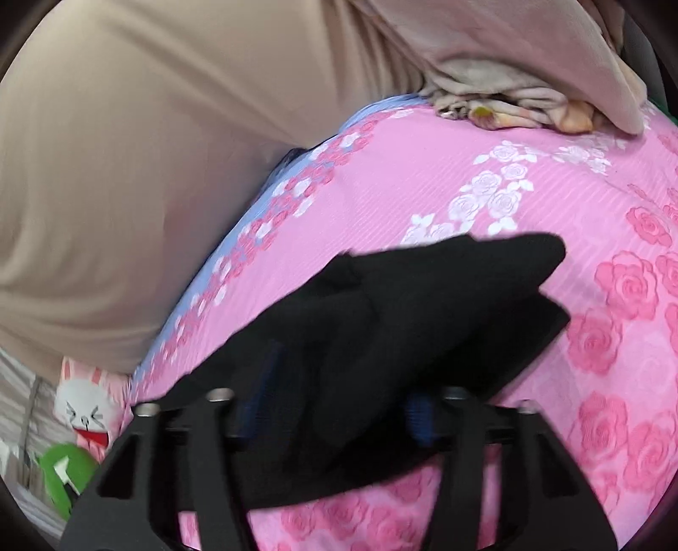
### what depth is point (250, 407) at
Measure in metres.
0.073

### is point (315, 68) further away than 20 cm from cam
yes

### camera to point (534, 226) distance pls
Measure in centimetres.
11.9

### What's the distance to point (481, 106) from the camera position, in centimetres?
23.0

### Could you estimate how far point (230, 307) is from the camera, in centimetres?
32.0

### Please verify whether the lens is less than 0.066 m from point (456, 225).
no

